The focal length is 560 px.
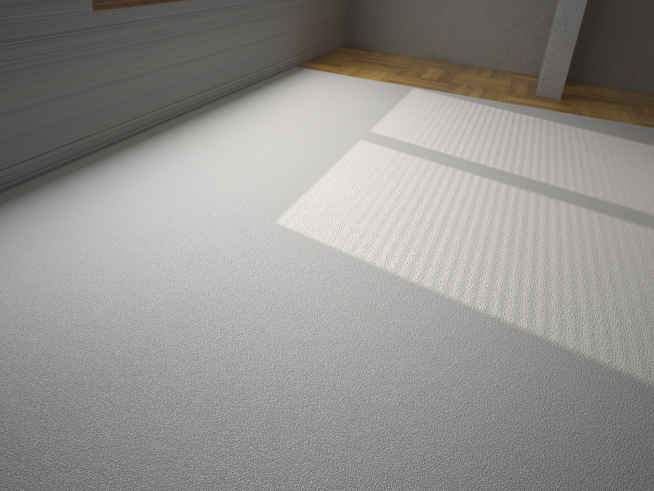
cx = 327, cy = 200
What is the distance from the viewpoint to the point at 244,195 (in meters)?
2.51

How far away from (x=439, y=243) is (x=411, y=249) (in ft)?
0.46

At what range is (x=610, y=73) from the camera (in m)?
5.42

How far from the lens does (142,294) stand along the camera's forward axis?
70.3 inches

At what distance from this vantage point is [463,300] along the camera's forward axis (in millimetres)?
1922

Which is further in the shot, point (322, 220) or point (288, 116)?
point (288, 116)

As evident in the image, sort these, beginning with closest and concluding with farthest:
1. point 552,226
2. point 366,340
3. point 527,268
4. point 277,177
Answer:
point 366,340
point 527,268
point 552,226
point 277,177

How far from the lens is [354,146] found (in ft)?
10.6

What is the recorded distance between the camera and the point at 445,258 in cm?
217

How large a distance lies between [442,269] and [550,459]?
0.84 metres

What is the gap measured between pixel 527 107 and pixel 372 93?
123 cm

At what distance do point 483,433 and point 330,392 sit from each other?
1.29ft

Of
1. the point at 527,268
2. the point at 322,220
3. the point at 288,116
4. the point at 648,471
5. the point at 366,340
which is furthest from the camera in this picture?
the point at 288,116

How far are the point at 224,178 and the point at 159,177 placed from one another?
0.30 metres

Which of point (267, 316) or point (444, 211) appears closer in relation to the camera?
point (267, 316)

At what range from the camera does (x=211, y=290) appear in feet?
6.03

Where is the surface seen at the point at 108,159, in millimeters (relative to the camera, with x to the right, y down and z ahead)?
(-1062, -198, 2740)

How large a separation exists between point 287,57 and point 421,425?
3.87m

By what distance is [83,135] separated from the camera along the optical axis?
2.70m

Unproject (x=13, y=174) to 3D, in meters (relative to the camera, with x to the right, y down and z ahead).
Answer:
(-1.31, -0.11, 2.36)

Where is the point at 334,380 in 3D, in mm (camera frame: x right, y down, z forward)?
(21, 483, 1520)

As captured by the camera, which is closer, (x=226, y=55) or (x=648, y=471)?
(x=648, y=471)

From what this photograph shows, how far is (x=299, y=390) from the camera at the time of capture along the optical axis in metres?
1.47
